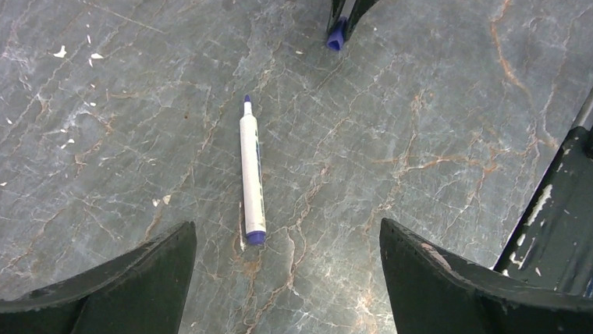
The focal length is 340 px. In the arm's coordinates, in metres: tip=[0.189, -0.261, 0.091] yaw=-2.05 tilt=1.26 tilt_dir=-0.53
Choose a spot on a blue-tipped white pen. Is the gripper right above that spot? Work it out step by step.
Blue-tipped white pen: at (250, 159)
Going straight down, the gripper lands at: (272, 259)
Error right in the image ≈ -0.017 m
Error up in the image ≈ 0.067 m
Image right, in the arm's axes = (cos(yaw), sin(yaw)) = (cos(-2.05), sin(-2.05)) = (-0.461, -0.887)
Image up, in the arm's axes = (-sin(yaw), cos(yaw)) = (0.887, -0.461)
Move = error right × image right + error up × image up = -0.017 × (-0.461, -0.887) + 0.067 × (0.887, -0.461) = (0.067, -0.016) m
Goal = tip + move = (0.189, -0.261) + (0.067, -0.016) = (0.256, -0.277) m
Distance to move = √(0.067² + (-0.016)²) = 0.069 m
Lined up (within 0.02 m)? 0.069 ≥ 0.02, so no
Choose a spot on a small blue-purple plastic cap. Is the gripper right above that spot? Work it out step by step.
Small blue-purple plastic cap: at (255, 236)
Going straight down, the gripper lands at: (272, 259)
Error right in the image ≈ -0.011 m
Error up in the image ≈ 0.013 m
Image right, in the arm's axes = (cos(yaw), sin(yaw)) = (cos(-2.05), sin(-2.05)) = (-0.461, -0.887)
Image up, in the arm's axes = (-sin(yaw), cos(yaw)) = (0.887, -0.461)
Move = error right × image right + error up × image up = -0.011 × (-0.461, -0.887) + 0.013 × (0.887, -0.461) = (0.017, 0.004) m
Goal = tip + move = (0.189, -0.261) + (0.017, 0.004) = (0.206, -0.257) m
Distance to move = √(0.017² + 0.004²) = 0.017 m
Lined up (within 0.02 m)? 0.017 < 0.02, so yes
